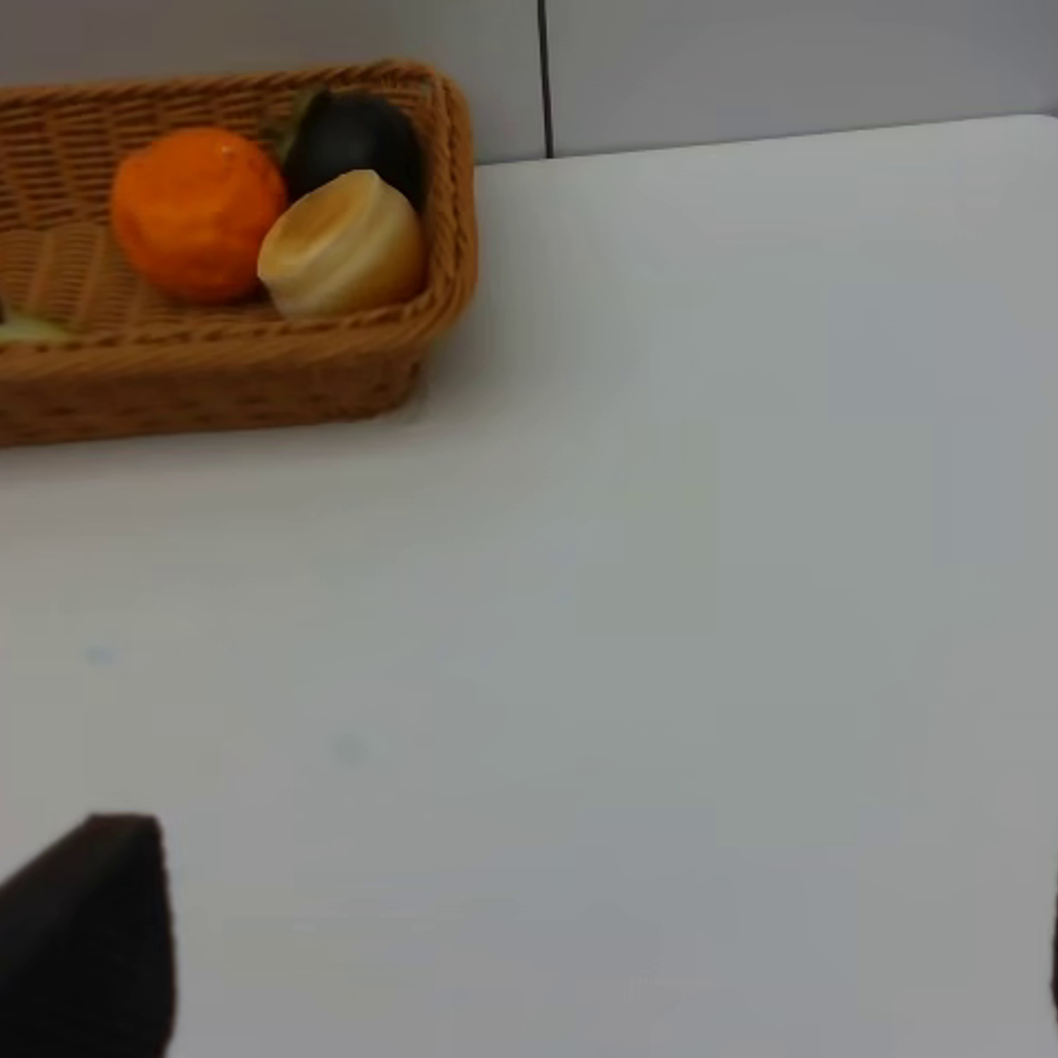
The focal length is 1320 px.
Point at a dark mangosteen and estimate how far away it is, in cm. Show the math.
Position in the image: (360, 139)
Opposite edges: (278, 141), (423, 153)
Size in pixels = √((423 − 278)² + (153 − 141)²) = 145 px
Real size ≈ 6.4 cm
Depth = focal length × real size / size in pixels = 1320 × 6.4 / 145 = 58.3 cm
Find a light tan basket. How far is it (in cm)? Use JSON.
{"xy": [159, 375], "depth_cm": 48.2}
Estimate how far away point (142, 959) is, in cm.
11.2
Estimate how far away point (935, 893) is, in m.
0.39
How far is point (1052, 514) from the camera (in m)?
0.48
